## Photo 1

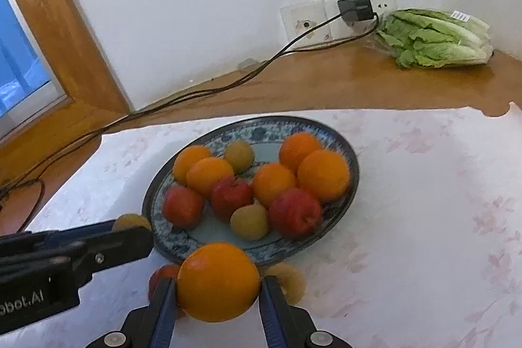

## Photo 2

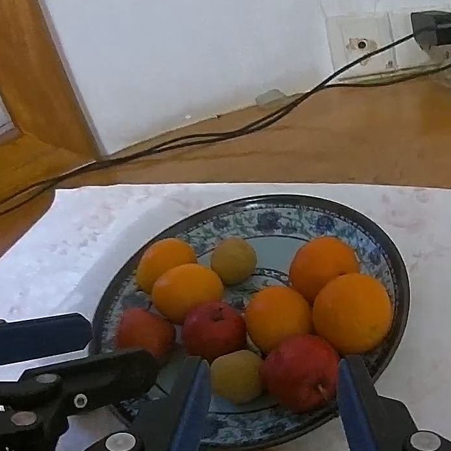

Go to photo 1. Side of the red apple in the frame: left.
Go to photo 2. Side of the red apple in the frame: right.
